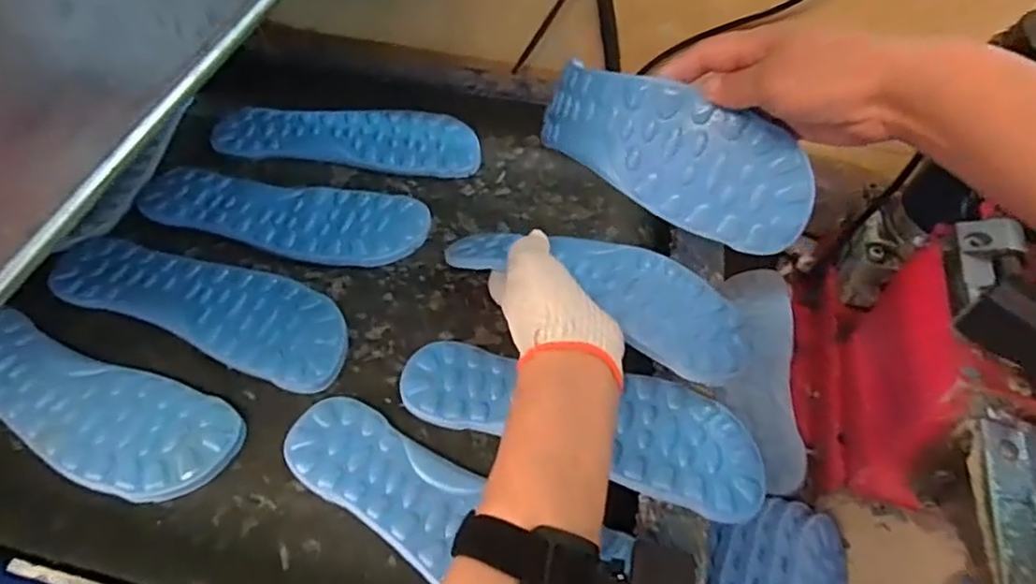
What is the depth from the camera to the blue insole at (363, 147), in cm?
62.1
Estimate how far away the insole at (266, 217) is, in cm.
55.7
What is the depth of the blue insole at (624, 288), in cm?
47.1
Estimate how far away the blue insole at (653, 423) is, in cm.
44.6
